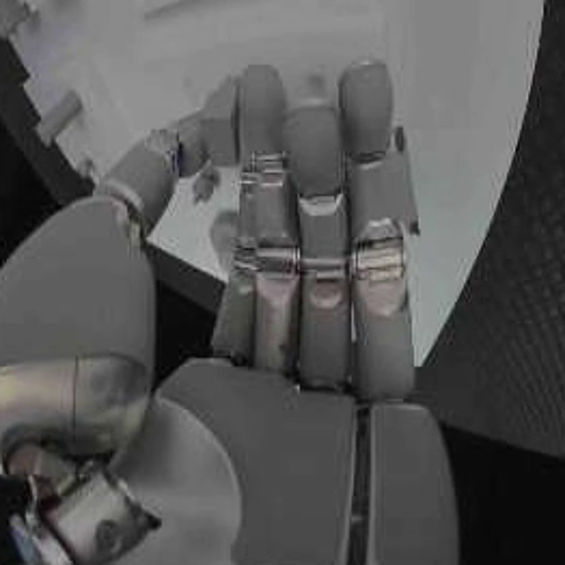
I'm trying to tell which is farther from the camera, the surface at (400, 3) or the surface at (93, 108). Return JSON.
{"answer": "surface at (93, 108)"}
Is the surface at (438, 70) farther from the camera than the surface at (223, 195), or is it the other way around? Return JSON.
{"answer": "surface at (223, 195)"}
Please tell me the depth of the surface at (343, 24) as seen from the camera. I need it in cm. Round it. Return JSON.
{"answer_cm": 8}
